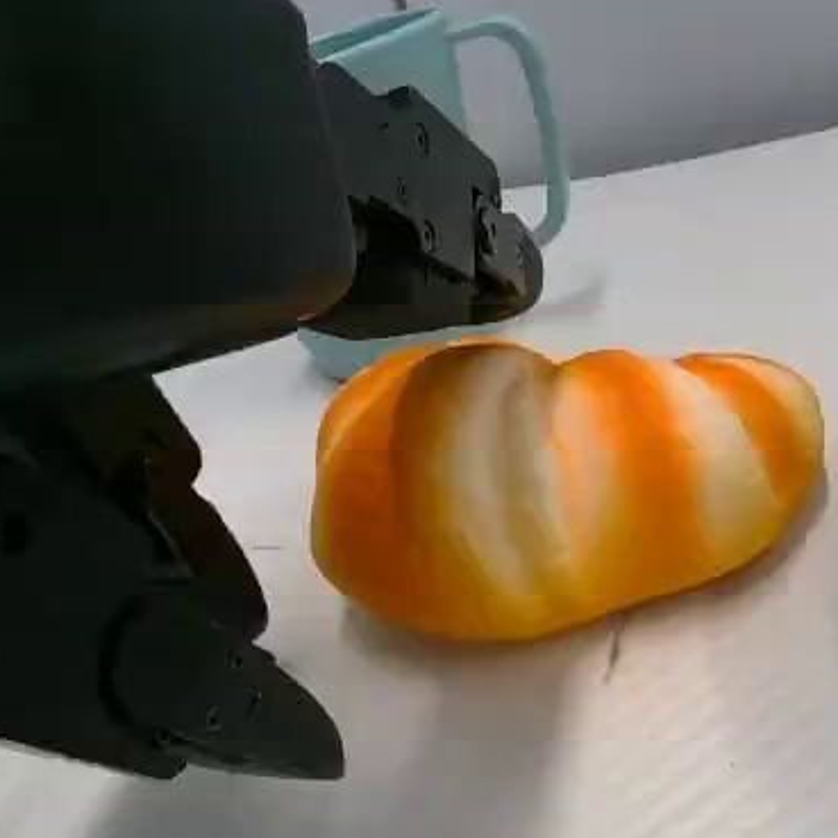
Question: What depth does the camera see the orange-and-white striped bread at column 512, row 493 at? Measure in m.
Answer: About 0.157 m from the camera.

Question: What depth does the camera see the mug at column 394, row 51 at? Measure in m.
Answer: About 0.241 m from the camera.

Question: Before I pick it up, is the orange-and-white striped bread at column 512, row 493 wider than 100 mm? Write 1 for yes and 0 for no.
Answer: 0

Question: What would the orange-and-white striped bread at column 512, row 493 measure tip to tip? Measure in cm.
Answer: Roughly 9.1 cm.

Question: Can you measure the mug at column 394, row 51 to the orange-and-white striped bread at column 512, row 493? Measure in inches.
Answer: About 5.9 in.

